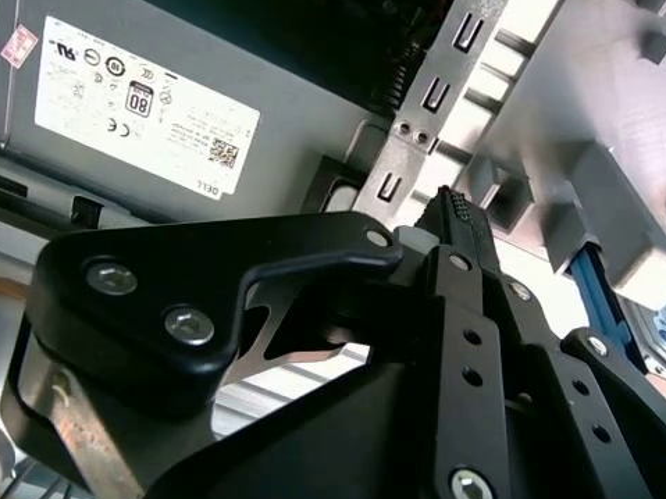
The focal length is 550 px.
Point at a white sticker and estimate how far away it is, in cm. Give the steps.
Position in the image: (104, 96)
Opposite edges: (41, 69), (244, 156)
Apparent span = √((244 - 41)² + (156 - 69)²) = 221 px
True span ≈ 7.7 cm
Distance from the camera = focal length · true span / apparent span = 550 · 7.7 / 221 = 19.2 cm
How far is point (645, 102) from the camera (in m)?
0.34
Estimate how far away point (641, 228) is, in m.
0.26
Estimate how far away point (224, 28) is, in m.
0.20
